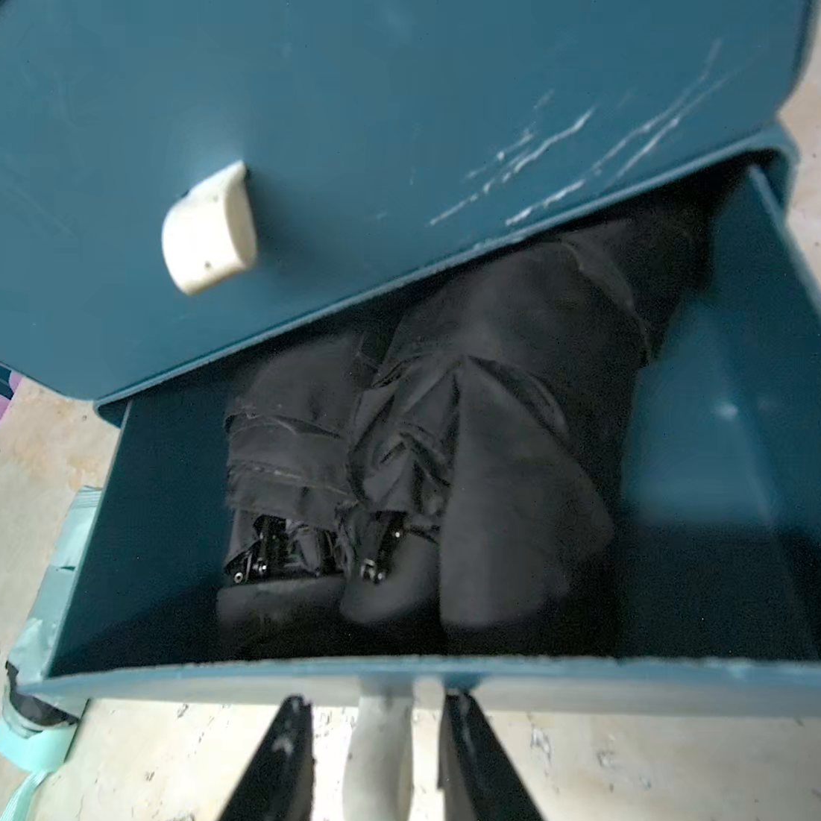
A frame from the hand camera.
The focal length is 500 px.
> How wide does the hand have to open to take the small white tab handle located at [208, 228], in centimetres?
approx. 1.6 centimetres
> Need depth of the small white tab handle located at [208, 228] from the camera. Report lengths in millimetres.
approx. 80 millimetres
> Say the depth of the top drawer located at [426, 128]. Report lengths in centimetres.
approx. 8.2 centimetres
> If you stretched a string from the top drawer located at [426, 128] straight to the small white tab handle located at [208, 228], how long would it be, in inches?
approx. 1.5 inches
